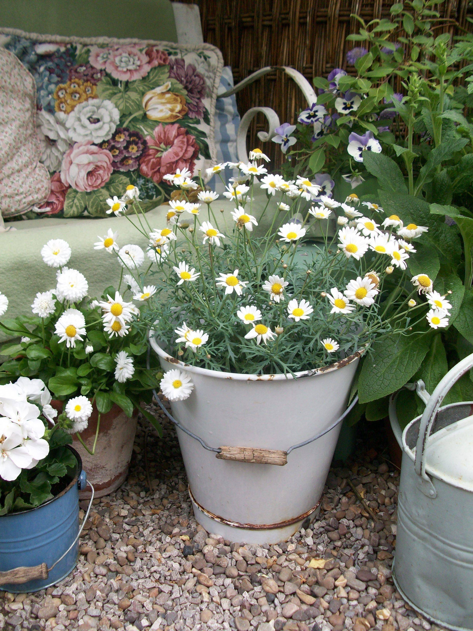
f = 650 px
Between the metal pail rim @ (253, 376) and the terracotta pot @ (106, 449), the one lying at greater depth is the terracotta pot.
Side to side, the width of the white enamel bucket @ (260, 430) is about 256 millimetres.
In this image, the depth of the white enamel bucket @ (260, 430) is roughly 900 millimetres.
The distance separating the terracotta pot @ (106, 449) and the green leaf @ (391, 365) is roughly 481 millimetres.
The green leaf @ (391, 365) has a width of 74 millimetres.
